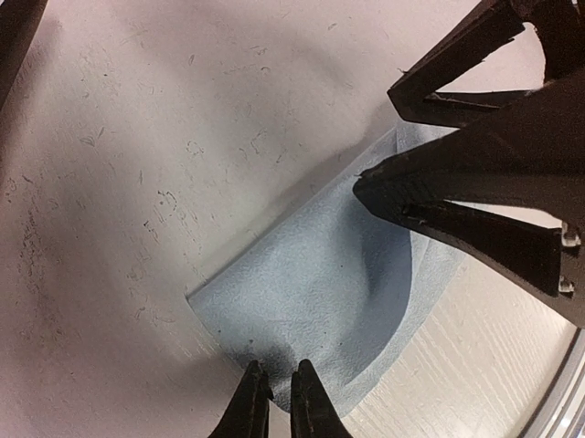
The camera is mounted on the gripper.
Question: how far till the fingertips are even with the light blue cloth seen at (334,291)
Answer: Still 2.3 centimeters.

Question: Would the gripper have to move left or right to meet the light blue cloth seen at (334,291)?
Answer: I'd say right.

